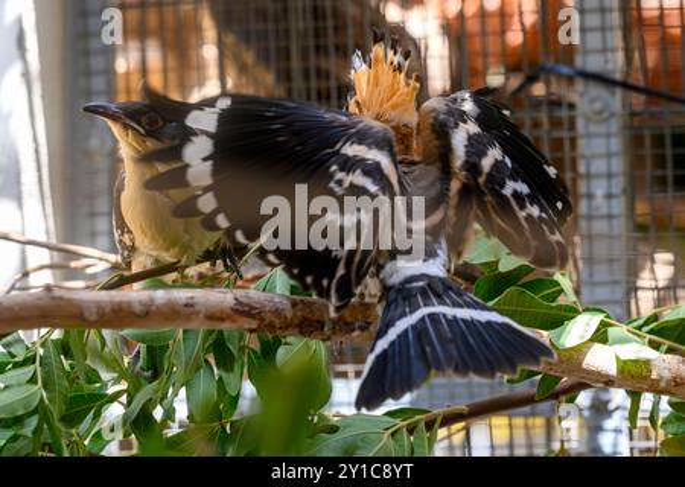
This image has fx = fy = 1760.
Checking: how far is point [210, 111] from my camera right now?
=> approx. 92.1 cm
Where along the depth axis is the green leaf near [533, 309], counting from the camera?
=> approx. 96.6 cm
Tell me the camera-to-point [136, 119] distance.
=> approx. 104.2 cm
